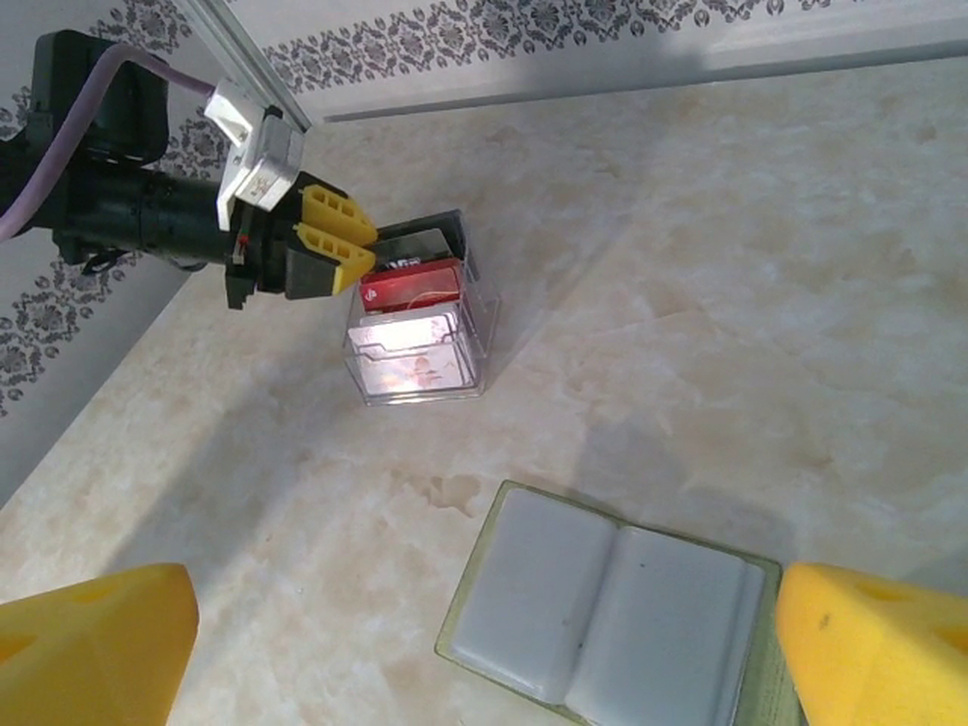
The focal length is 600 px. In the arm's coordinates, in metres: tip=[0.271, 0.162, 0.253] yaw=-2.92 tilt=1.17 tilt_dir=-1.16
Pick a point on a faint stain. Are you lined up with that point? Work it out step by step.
Faint stain: at (454, 492)
Where the gripper would land if it went straight down: below the picture
Error right in the picture ~ -0.129 m
Error up in the picture ~ 0.158 m
Picture right, in the arm's axes = (cos(yaw), sin(yaw)) = (cos(-2.92), sin(-2.92)) = (-0.976, -0.220)
Picture up, in the arm's axes = (-sin(yaw), cos(yaw)) = (0.220, -0.976)
Move = error right * picture right + error up * picture up = -0.129 * (-0.976, -0.220) + 0.158 * (0.220, -0.976) = (0.161, -0.126) m
Target = tip + move = (0.271, 0.162) + (0.161, -0.126) = (0.432, 0.036) m
Distance to move = sqrt(0.161**2 + (-0.126)**2) = 0.204 m
Lined up (within 0.02 m)? 0.204 >= 0.02, so no
